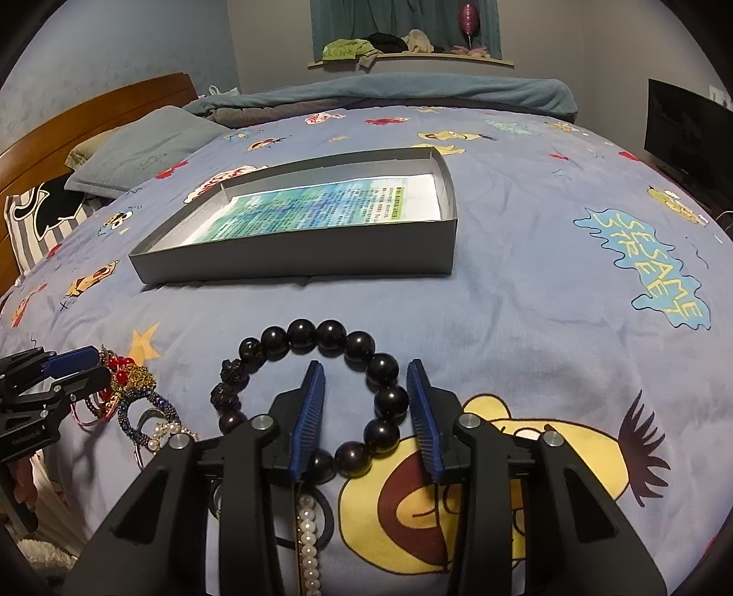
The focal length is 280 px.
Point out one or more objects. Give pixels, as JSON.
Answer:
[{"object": "pillow", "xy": [138, 151]}, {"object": "black bead bracelet", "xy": [358, 362]}, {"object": "pearl strand", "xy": [308, 541]}]

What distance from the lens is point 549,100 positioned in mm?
733

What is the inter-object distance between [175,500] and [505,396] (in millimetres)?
120

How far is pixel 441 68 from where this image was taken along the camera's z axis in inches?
62.19

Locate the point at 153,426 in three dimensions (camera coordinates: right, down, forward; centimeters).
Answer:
(-13.1, 7.8, 12.7)

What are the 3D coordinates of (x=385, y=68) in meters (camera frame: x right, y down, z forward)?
(0.176, -1.815, 1.645)

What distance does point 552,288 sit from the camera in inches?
5.76

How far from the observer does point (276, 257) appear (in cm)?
17.7

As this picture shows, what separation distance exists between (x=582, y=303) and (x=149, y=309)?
1.067 ft

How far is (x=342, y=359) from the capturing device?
13.2 centimetres

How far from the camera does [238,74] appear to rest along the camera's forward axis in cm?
169.8

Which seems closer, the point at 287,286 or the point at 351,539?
the point at 351,539

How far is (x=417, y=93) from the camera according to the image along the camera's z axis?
35.27 inches

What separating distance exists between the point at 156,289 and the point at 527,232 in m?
0.329

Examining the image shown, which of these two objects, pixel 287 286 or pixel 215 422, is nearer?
pixel 215 422

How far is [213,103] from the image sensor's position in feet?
3.334

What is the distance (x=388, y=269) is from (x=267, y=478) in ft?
0.438

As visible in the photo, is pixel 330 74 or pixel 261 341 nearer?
pixel 261 341
